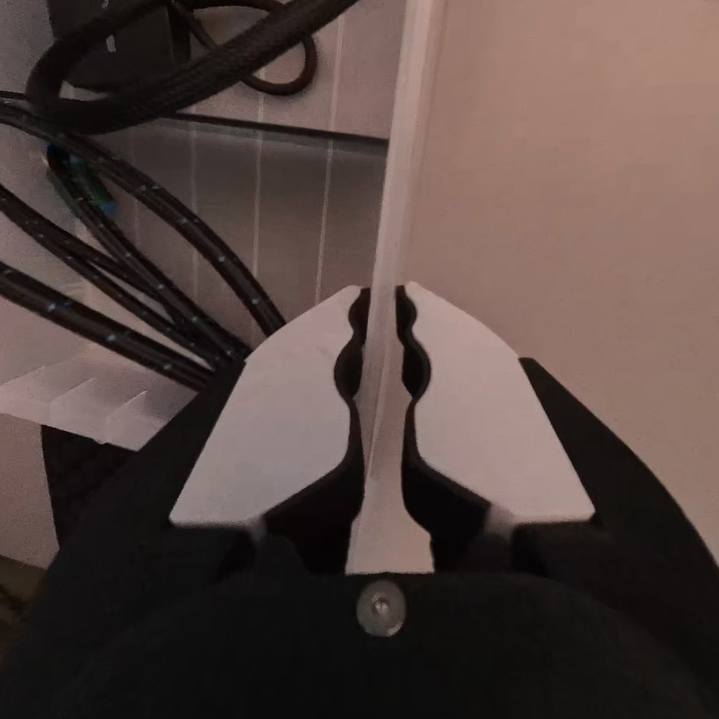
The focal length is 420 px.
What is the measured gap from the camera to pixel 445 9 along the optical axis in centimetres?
14.9

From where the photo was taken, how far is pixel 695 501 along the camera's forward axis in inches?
7.76

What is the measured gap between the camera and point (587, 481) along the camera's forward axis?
69 mm

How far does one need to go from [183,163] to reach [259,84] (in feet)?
0.189

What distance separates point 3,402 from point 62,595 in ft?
0.713

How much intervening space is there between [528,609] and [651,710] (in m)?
0.013

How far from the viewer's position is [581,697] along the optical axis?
0.150ft

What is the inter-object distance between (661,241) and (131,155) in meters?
0.249

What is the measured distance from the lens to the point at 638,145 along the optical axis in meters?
0.148

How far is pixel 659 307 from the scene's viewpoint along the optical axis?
0.169m

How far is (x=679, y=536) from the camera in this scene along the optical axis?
61 mm

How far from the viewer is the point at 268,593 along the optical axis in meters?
0.056

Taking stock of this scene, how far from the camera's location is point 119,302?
0.654 ft

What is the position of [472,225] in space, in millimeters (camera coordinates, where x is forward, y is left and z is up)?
(178, -51, 61)

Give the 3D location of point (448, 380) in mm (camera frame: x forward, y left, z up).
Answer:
(90, -20, -4)

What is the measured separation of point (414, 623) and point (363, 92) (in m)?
0.187

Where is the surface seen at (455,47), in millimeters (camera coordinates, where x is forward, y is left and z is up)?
(153, -39, 126)
